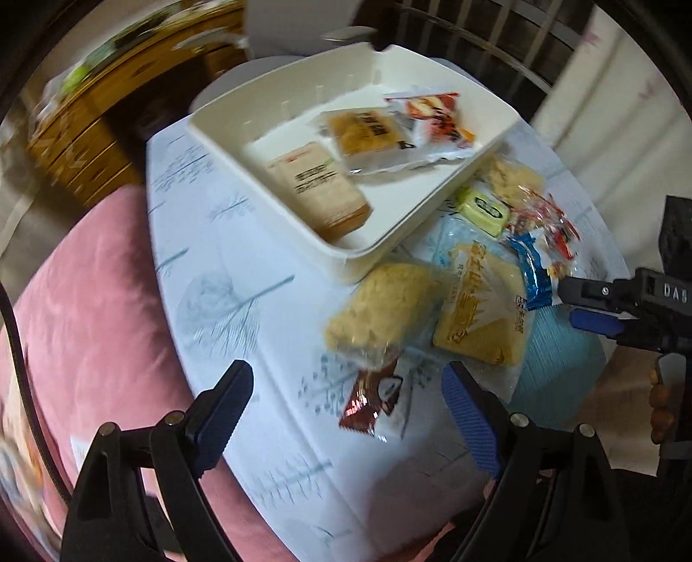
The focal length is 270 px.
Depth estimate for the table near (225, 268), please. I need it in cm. approx. 24.6 cm
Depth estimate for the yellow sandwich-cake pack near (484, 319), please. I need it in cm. approx. 20.4 cm
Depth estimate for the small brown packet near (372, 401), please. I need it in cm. approx. 20.8 cm
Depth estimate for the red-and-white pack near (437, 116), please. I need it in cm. approx. 23.6 cm
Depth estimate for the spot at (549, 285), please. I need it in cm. approx. 19.9 cm
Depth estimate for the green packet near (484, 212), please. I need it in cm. approx. 25.7 cm
